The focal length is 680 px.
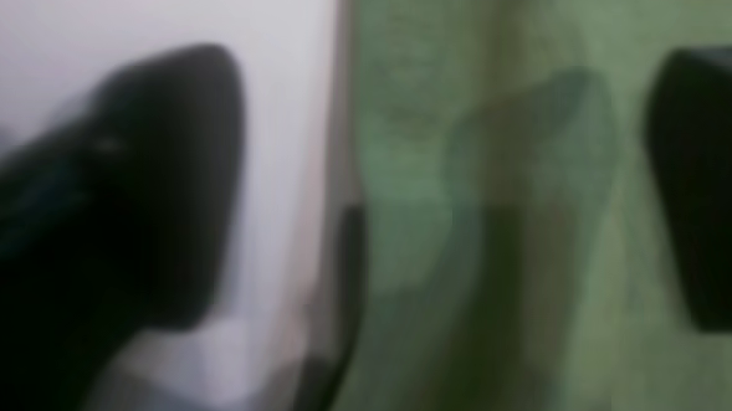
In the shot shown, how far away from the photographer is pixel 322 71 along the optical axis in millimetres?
98

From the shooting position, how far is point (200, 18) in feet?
0.32

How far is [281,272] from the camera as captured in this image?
105 millimetres

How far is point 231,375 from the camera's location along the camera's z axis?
114mm

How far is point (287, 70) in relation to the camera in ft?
0.32

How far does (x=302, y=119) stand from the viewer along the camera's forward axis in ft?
0.33

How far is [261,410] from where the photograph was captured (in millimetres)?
114

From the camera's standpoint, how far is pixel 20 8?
0.307 feet
